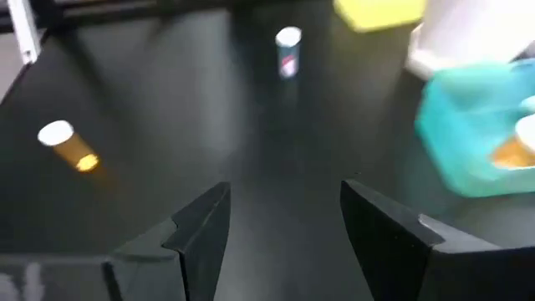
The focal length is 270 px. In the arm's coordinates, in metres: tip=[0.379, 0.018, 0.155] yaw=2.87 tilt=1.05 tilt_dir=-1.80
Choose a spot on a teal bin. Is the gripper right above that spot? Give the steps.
Teal bin: at (472, 109)
Spot straight below the gripper: (292, 287)
Offset right in the picture: about 0.228 m
Offset up in the picture: about 0.188 m
Picture right, in the arm's axes = (cos(yaw), sin(yaw)) = (cos(2.87), sin(2.87)) = (-0.963, 0.268)
Picture up, in the arm's axes = (-sin(yaw), cos(yaw)) = (-0.268, -0.963)
Move = offset right * picture right + offset up * picture up = 0.228 * (-0.963, 0.268) + 0.188 * (-0.268, -0.963) = (-0.270, -0.120) m
Target = tip + move = (0.379, 0.018) + (-0.270, -0.120) = (0.109, -0.102) m
Distance to move = sqrt((-0.270)^2 + (-0.120)^2) = 0.295 m
Lined up (within 0.02 m)? 0.295 >= 0.02, so no
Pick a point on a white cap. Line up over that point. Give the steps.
White cap: at (54, 134)
Spot straight below the gripper: (292, 287)
Offset right in the picture: about -0.224 m
Offset up in the picture: about 0.122 m
Picture right, in the arm's axes = (cos(yaw), sin(yaw)) = (cos(2.87), sin(2.87)) = (-0.963, 0.268)
Picture up, in the arm's axes = (-sin(yaw), cos(yaw)) = (-0.268, -0.963)
Move = offset right * picture right + offset up * picture up = -0.224 * (-0.963, 0.268) + 0.122 * (-0.268, -0.963) = (0.183, -0.178) m
Target = tip + move = (0.379, 0.018) + (0.183, -0.178) = (0.562, -0.160) m
Distance to move = sqrt(0.183^2 + (-0.178)^2) = 0.255 m
Lined up already (within 0.02 m)? 0.255 >= 0.02, so no
